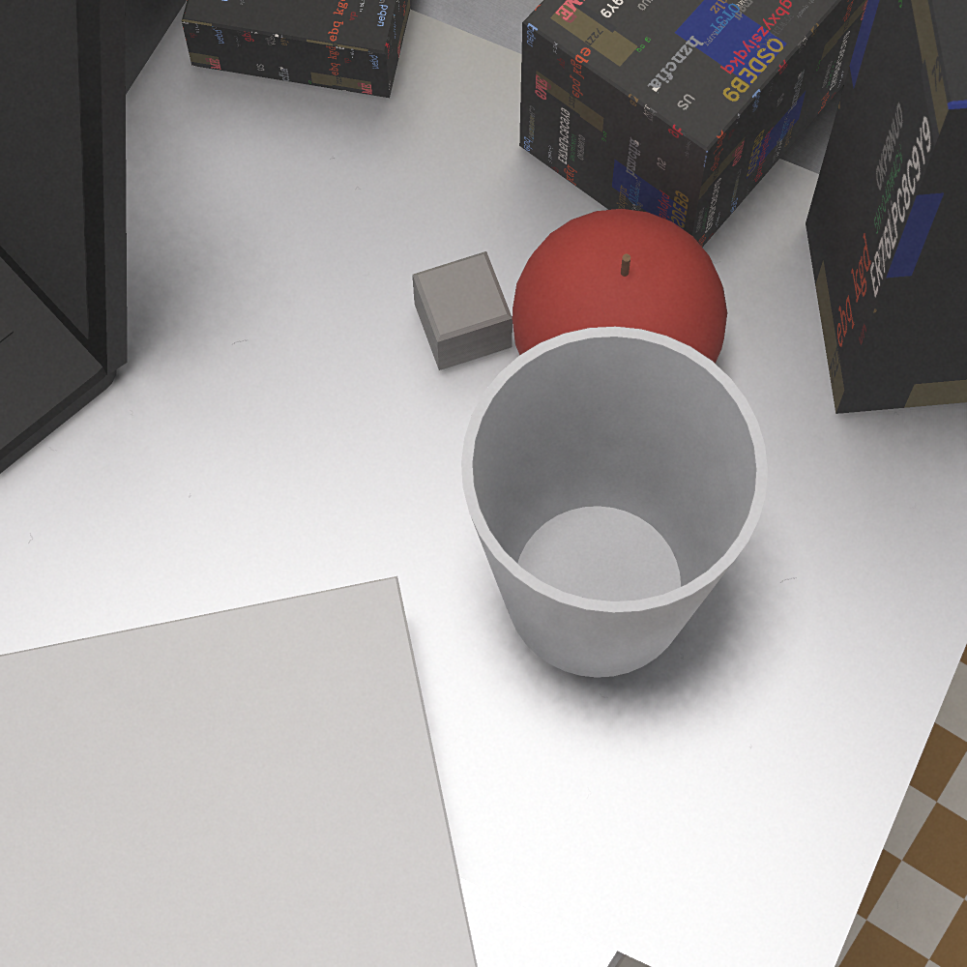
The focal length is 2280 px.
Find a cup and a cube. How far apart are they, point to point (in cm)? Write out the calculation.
Cup: pixel (611, 492), depth ≈ 71.1 cm
Cube: pixel (462, 310), depth ≈ 72.1 cm
Offset across the image ≈ 7.4 cm
Depth offset = 72.1 − 71.1 = 1.0 cm
Distance = √(offset across the image² + depth offset²) = √(7.4² + 1.0²) = 7.5 cm
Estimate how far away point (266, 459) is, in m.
0.730
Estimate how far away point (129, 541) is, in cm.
72.0
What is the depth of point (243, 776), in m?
0.650
